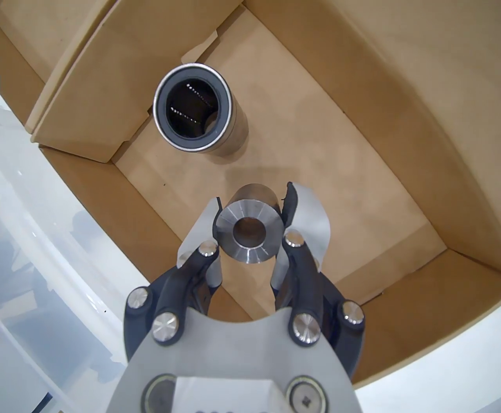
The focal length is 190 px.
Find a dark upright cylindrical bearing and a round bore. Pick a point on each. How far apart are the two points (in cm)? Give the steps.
Dark upright cylindrical bearing: pixel (193, 108), depth: about 13.2 cm
Round bore: pixel (248, 234), depth: about 10.3 cm
Difference across the image: about 9.2 cm
Depth difference = 13.2 - 10.3 = 2.9 cm
Total distance = sqrt(difference across the image^2 + depth difference^2) = sqrt(9.2^2 + 2.9^2) = 9.6 cm
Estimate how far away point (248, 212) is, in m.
0.098
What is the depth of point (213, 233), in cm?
9.9
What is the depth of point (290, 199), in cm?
10.9
